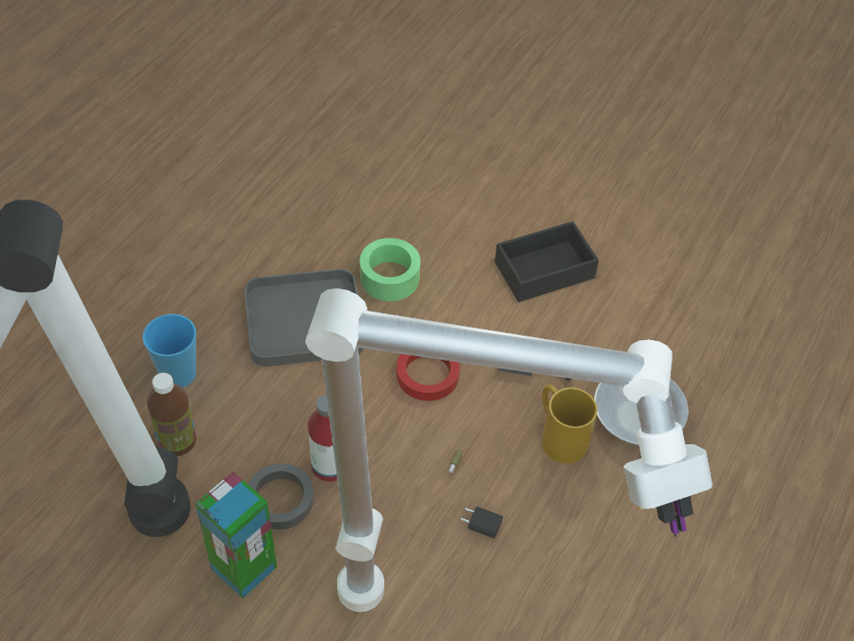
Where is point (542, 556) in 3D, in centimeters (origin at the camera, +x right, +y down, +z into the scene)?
(17.7, 36.2, 182.2)

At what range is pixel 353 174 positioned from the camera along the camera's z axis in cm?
230.5

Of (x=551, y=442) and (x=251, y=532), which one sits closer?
(x=251, y=532)

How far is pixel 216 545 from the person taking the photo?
1.683 metres

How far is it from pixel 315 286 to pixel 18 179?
2.072 feet

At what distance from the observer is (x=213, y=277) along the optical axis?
213.5 centimetres

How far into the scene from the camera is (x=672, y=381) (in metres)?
1.981

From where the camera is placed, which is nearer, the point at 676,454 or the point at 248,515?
the point at 676,454

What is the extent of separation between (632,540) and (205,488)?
2.211 ft

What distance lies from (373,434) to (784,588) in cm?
68.3

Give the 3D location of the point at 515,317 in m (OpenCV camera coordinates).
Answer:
(0.157, -0.006, 2.103)

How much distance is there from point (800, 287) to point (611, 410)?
0.468 metres

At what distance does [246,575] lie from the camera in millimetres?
1726

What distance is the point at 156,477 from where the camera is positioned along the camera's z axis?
1730mm

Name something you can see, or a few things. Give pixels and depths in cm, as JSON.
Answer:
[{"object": "tray", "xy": [287, 313], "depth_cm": 208.7}, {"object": "bin", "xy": [545, 261], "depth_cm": 218.2}]

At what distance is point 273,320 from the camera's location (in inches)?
81.75

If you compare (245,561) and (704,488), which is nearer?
(704,488)

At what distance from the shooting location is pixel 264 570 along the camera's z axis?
5.792 feet
